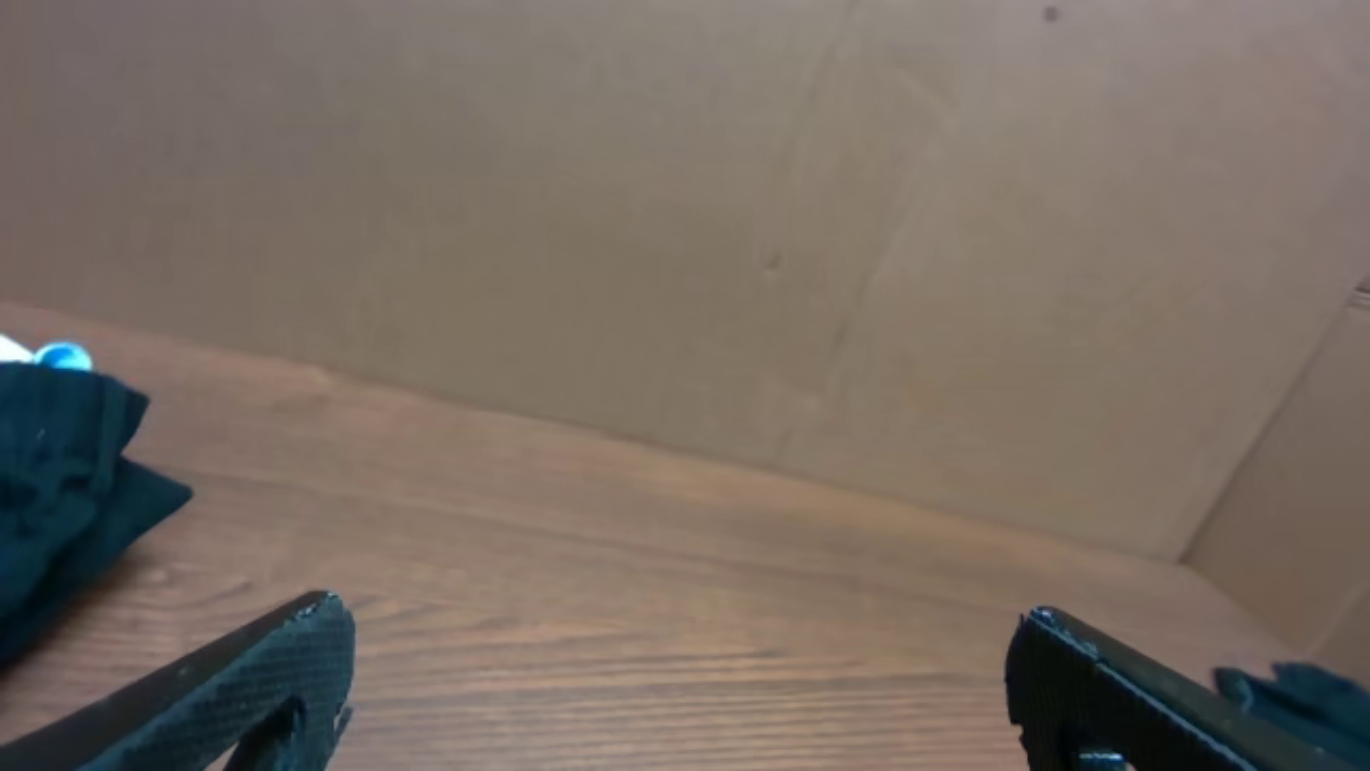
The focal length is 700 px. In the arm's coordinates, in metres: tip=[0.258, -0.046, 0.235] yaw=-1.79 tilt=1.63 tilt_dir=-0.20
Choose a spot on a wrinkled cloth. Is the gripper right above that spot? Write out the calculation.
Wrinkled cloth: pixel (82, 500)
Going straight down, the gripper lands: below the picture
Offset right in the picture ≈ -0.192 m
Offset up in the picture ≈ 0.158 m
Picture right, in the arm's axes = (cos(yaw), sin(yaw)) = (cos(-1.79), sin(-1.79)) = (-0.217, -0.976)
Picture up, in the arm's axes = (-sin(yaw), cos(yaw)) = (0.976, -0.217)
Move = offset right × picture right + offset up × picture up = -0.192 × (-0.217, -0.976) + 0.158 × (0.976, -0.217) = (0.196, 0.153) m
New position = tip + move = (0.258, -0.046) + (0.196, 0.153) = (0.454, 0.107) m
Length of the move = √(0.196² + 0.153²) = 0.249 m
Lined up (within 0.02 m)? 0.249 ≥ 0.02, so no
